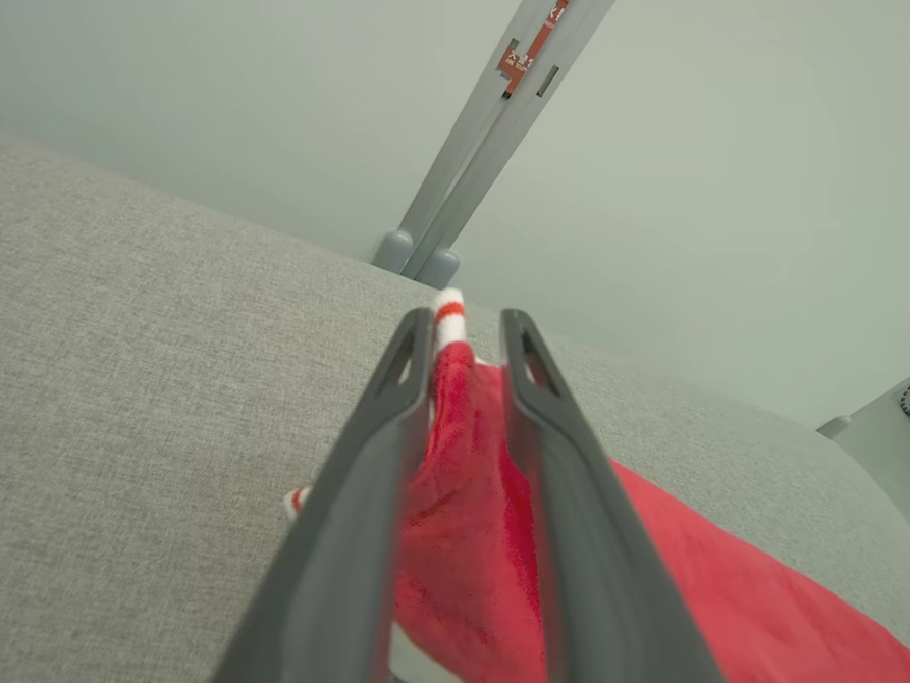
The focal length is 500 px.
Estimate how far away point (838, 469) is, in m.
0.504
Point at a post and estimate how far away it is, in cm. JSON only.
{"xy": [467, 168], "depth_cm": 60.3}
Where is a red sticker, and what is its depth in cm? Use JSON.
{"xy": [520, 62], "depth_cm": 52.6}
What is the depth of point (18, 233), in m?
0.228
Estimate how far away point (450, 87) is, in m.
0.537
